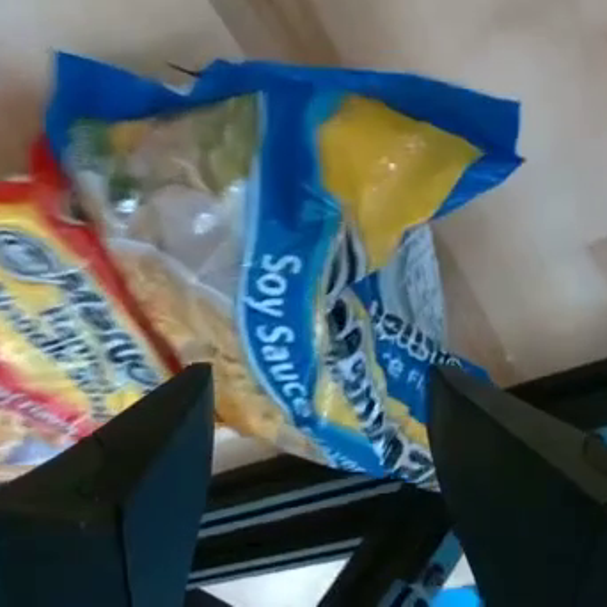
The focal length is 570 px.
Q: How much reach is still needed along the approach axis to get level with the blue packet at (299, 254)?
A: I'd say 1.4 centimeters.
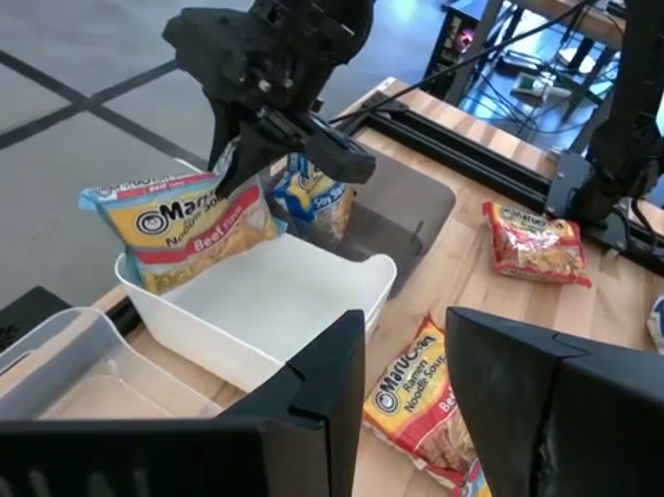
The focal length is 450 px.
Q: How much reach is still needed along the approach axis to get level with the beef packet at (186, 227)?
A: I'd say 23.7 centimeters.
